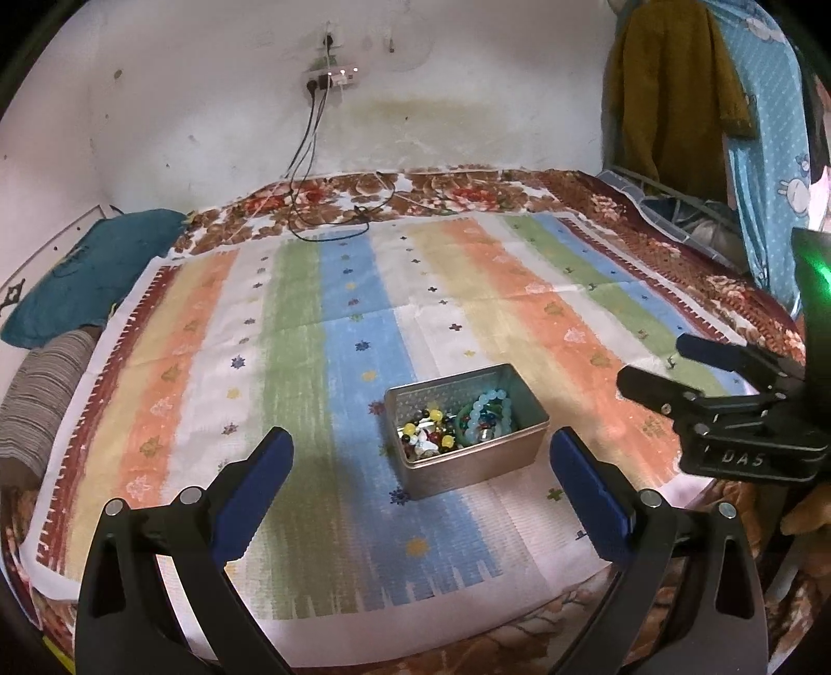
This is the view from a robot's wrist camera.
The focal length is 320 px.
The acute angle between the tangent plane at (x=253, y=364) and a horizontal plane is 0°.
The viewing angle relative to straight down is 50°.
